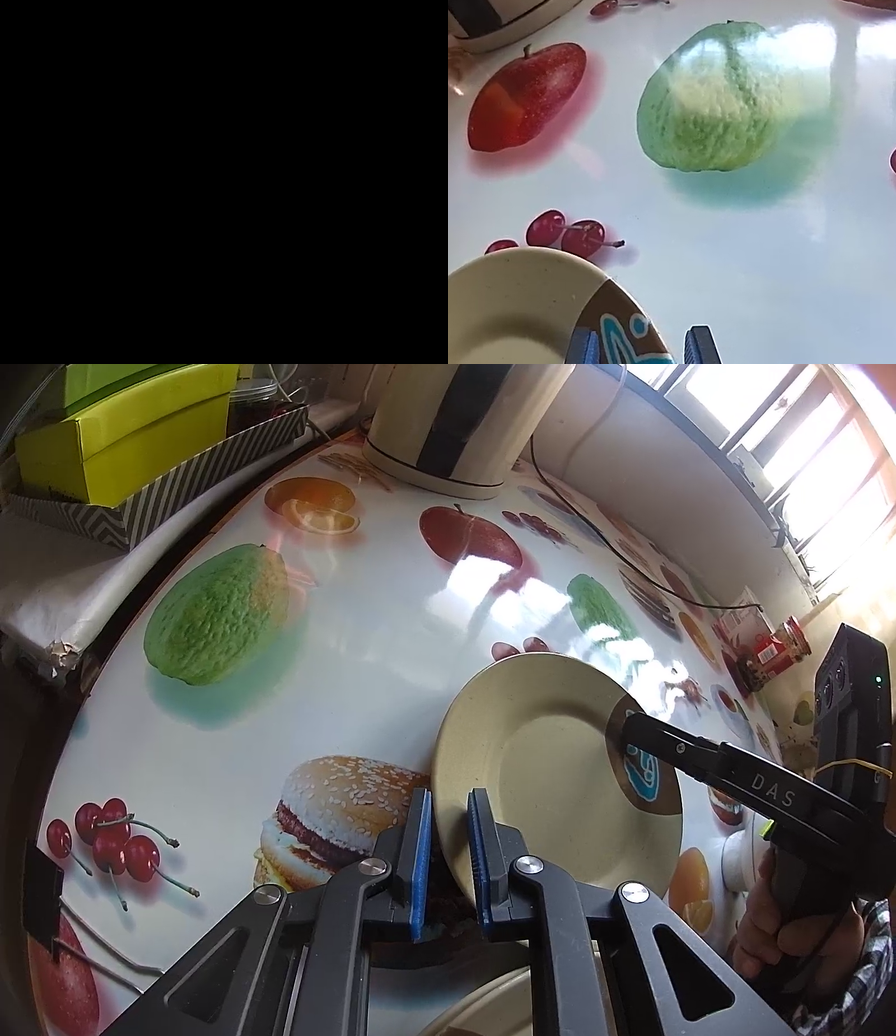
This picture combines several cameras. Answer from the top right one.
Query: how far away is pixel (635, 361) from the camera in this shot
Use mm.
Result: 110 millimetres, roughly.
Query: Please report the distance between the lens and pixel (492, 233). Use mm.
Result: I'd estimate 186 millimetres.
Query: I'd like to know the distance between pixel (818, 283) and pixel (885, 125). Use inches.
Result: The distance is about 2.7 inches.
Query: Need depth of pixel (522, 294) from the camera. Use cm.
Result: 14.1 centimetres from the camera.
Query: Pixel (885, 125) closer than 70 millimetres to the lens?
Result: No.
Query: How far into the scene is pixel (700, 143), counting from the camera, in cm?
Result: 17.3 centimetres from the camera.
